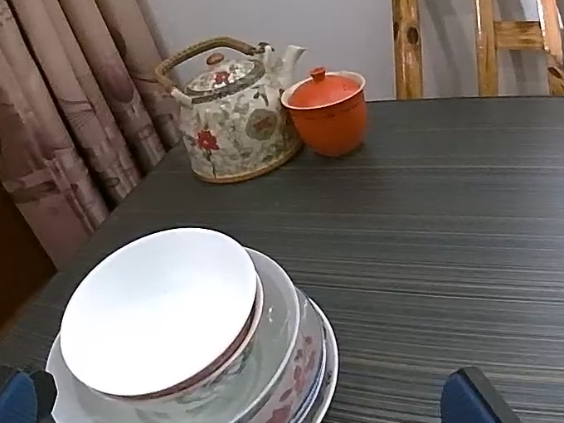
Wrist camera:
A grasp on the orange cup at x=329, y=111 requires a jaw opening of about 8.0 centimeters.
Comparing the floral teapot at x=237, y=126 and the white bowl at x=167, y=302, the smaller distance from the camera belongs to the white bowl.
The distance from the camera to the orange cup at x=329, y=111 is 48.3 centimeters.
